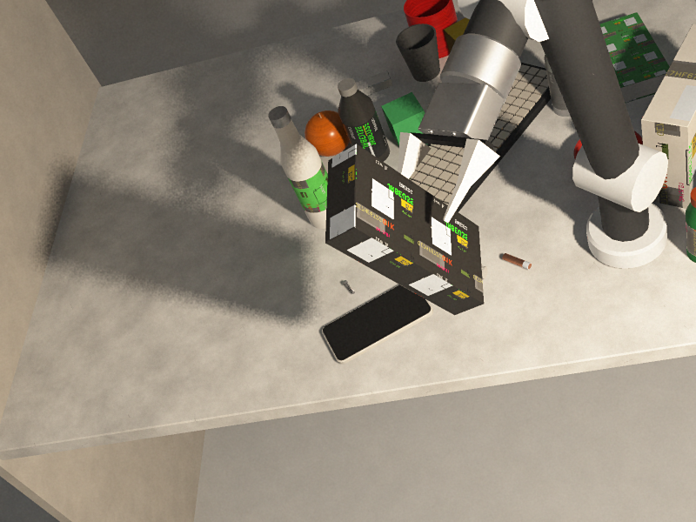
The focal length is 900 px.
[INFO] dist the battery at (x=517, y=261) to the cube at (x=404, y=115) (feet): 1
[INFO] the box at (x=675, y=124) depth (feet): 4
[INFO] the battery at (x=517, y=261) depth estimate (feet): 4
[INFO] the cube at (x=404, y=115) depth value (feet): 5
[INFO] pixel (x=232, y=431) observed depth (feet): 7
[INFO] pixel (x=688, y=264)-pixel (x=346, y=178) closer to camera: pixel (x=346, y=178)
